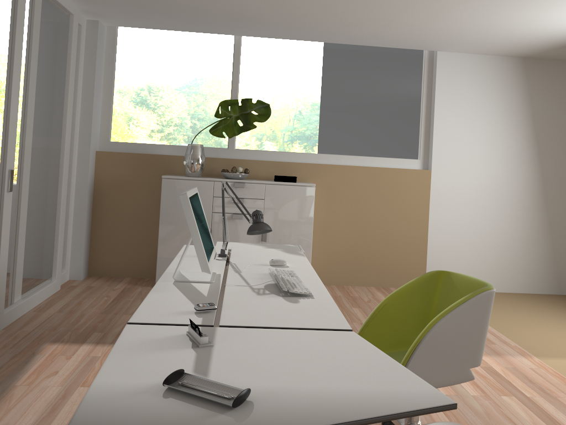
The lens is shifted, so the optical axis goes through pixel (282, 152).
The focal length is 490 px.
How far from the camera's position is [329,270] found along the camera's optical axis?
17.3 ft

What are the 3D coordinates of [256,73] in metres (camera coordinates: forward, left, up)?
(5.36, 0.30, 0.87)

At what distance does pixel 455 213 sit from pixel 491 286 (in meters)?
3.45

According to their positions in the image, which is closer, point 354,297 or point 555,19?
point 555,19

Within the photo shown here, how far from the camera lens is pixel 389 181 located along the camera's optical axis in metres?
5.33

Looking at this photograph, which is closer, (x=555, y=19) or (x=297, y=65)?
(x=555, y=19)

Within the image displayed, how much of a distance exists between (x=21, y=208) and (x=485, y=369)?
3.49 m

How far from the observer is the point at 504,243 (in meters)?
5.42

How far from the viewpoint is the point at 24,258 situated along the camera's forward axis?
3762mm

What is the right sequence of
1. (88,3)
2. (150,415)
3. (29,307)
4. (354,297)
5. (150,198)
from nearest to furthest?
(150,415) → (29,307) → (88,3) → (354,297) → (150,198)

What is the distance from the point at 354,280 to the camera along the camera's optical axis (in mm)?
5282

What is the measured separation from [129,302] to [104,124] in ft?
6.44

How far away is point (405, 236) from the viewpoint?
534cm

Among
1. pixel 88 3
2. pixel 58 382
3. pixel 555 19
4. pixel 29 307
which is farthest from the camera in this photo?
pixel 88 3

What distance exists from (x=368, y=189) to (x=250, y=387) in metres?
4.18

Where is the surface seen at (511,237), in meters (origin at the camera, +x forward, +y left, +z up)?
(5.43, -2.54, -0.95)

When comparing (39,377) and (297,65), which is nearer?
(39,377)

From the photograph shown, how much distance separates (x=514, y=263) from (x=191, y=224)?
451 cm

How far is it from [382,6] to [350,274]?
2.82 metres

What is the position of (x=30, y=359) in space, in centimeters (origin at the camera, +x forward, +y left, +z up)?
(297, 154, -126)

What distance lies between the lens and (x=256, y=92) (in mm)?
5350

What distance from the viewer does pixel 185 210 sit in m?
2.17

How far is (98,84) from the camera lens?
504 cm
